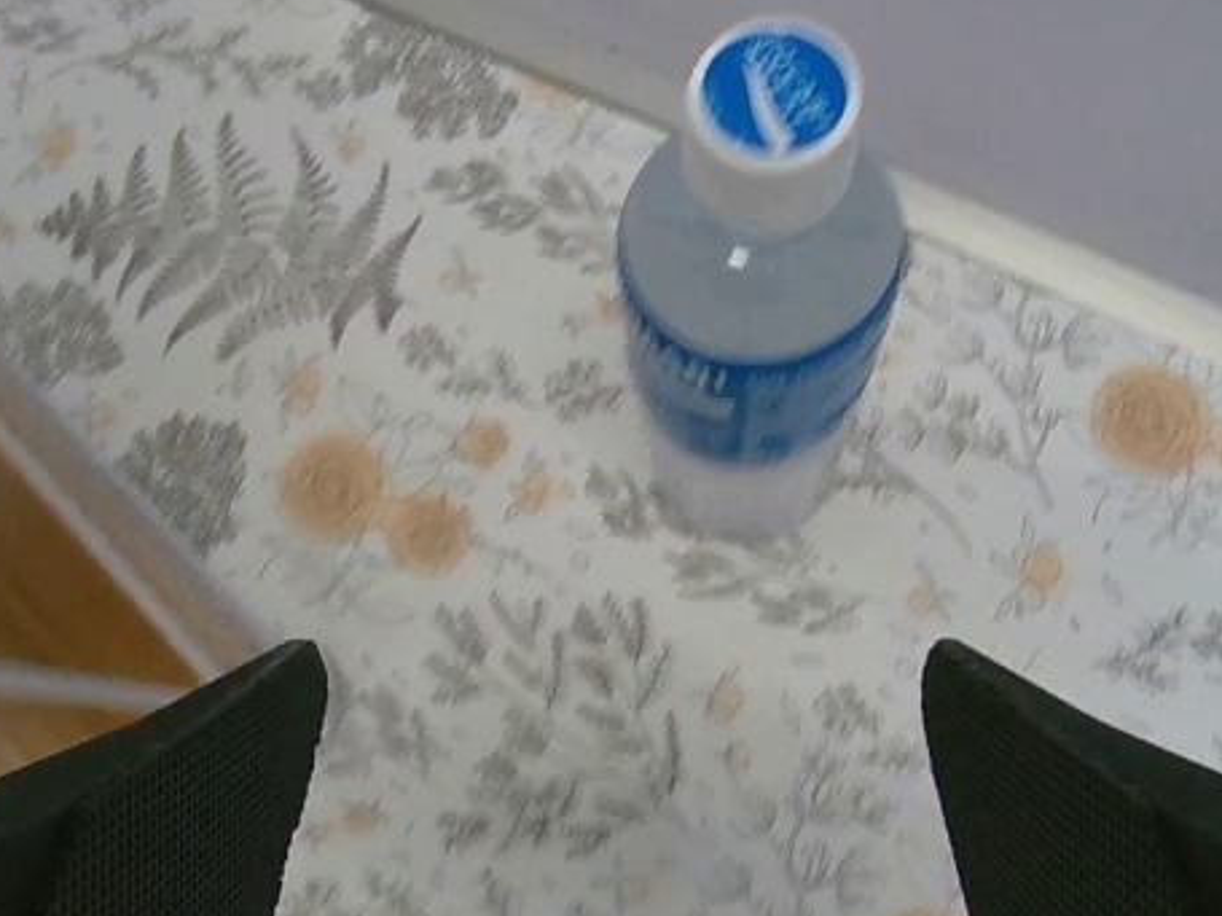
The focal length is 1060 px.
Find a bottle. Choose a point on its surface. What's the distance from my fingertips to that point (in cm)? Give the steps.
Where the fingertips would meet: at (619, 663), depth ~ 14.9 cm
Bottle: at (764, 240), depth ~ 19.5 cm
Ahead = object depth - fingertip depth = 19.5 - 14.9 = 4.6 cm
Right of the fingertips ~ 2.6 cm
Down from the fingertips ~ -7.2 cm
Straight-line distance = sqrt(ahead**2 + right**2 + down**2) = sqrt(4.6**2 + 2.6**2 + (-7.2)**2) = 8.9 cm
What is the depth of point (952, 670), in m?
0.14
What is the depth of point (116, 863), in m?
0.09
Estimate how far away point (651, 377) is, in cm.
24.4
